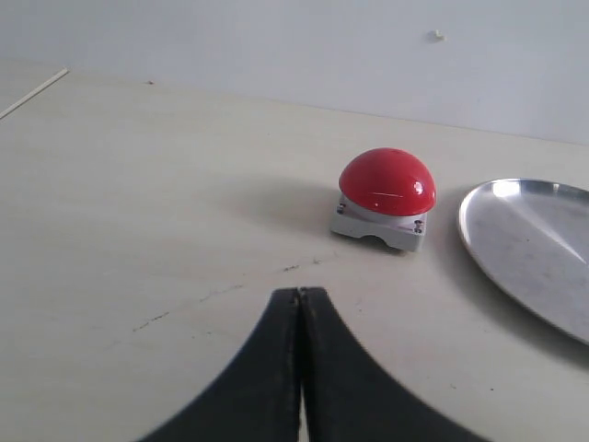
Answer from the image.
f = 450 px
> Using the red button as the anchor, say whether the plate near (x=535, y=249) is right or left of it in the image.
Right
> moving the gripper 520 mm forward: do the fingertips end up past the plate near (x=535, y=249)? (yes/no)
Yes
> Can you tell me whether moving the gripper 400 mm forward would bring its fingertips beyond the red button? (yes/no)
Yes
